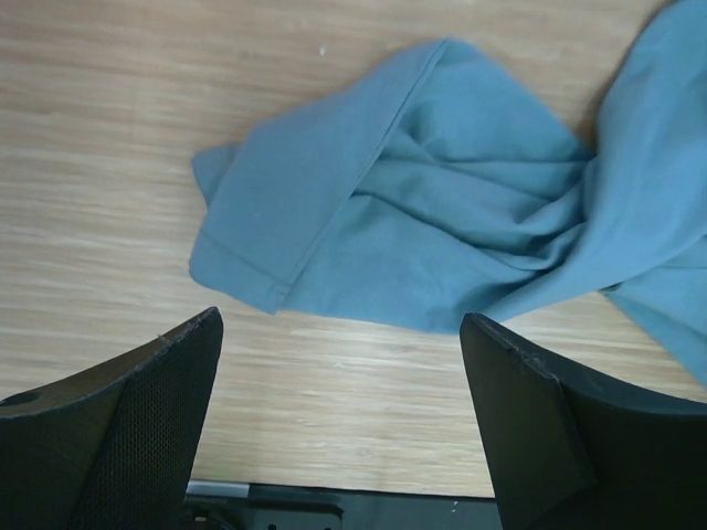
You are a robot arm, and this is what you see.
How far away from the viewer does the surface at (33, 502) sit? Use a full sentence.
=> Relative to the camera, the surface at (33, 502) sits at a depth of 6.1 cm.
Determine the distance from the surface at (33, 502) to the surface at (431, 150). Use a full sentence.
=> In the real scene, the surface at (33, 502) and the surface at (431, 150) are separated by 25.2 cm, point to point.
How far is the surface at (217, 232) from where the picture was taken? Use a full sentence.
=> The surface at (217, 232) lies at roughly 23.3 cm from the camera.
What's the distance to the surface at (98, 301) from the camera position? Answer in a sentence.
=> The distance between the camera and the surface at (98, 301) comes out to 28.1 cm.
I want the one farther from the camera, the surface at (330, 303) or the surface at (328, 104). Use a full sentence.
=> Comparing the surface at (328, 104) and the surface at (330, 303), the more distant object is the surface at (330, 303).
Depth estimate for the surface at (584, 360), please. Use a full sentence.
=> Seen from the camera, the surface at (584, 360) lies at a depth of 30.7 cm.
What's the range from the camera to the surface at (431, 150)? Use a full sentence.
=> The range from the camera to the surface at (431, 150) is 27.0 cm.
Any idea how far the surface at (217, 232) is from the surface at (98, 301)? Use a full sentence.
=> Measured point to point, the surface at (217, 232) and the surface at (98, 301) are 11.3 cm apart.
